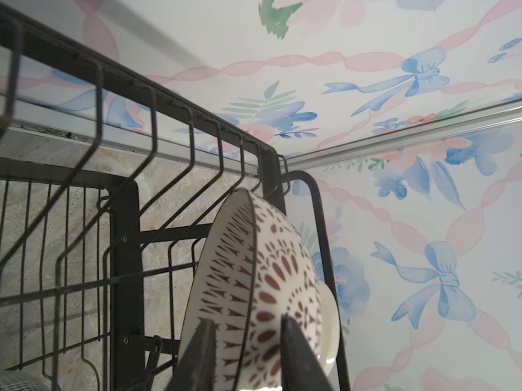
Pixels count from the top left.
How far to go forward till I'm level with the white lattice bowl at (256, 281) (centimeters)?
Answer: That'd be 0.6 cm.
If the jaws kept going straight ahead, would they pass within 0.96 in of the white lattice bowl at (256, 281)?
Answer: Yes.
